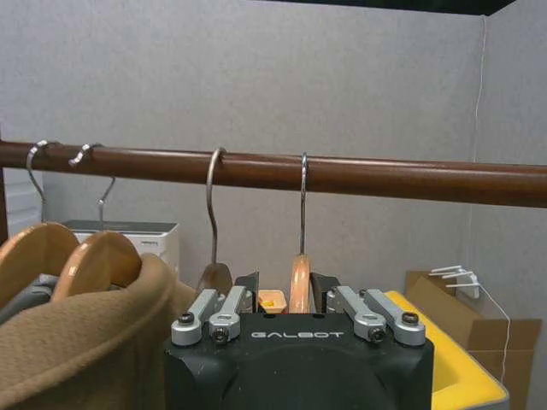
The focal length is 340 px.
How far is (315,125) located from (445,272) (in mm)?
1143

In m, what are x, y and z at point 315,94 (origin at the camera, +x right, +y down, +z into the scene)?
(0.242, -0.605, 1.791)

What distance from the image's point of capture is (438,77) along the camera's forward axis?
5.964 ft

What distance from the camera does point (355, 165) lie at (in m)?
0.219

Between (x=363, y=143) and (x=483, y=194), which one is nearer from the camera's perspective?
(x=483, y=194)

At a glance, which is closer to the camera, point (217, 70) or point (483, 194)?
point (483, 194)

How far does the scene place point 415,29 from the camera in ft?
5.810

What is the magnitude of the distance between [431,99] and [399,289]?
1101mm

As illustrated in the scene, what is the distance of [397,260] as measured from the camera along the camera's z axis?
1964 mm

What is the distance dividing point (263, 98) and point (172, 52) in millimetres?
522

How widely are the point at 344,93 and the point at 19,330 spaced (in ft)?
5.986

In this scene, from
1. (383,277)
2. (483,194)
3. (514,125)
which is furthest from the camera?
(383,277)

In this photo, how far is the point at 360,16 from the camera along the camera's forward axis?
174.3cm

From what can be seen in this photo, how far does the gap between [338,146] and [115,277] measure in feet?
5.504

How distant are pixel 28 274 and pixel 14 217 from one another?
4.804 ft

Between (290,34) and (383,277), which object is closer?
(290,34)

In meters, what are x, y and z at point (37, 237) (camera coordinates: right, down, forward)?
(-0.194, 0.026, 0.277)

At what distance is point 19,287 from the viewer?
0.271 metres

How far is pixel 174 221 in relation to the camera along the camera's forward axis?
1838 millimetres

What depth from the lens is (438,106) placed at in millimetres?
1841

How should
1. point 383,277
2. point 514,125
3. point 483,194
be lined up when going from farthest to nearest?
1. point 383,277
2. point 514,125
3. point 483,194

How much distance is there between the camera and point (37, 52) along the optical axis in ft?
5.489

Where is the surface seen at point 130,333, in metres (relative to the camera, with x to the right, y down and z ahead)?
(-0.104, 0.094, 0.247)
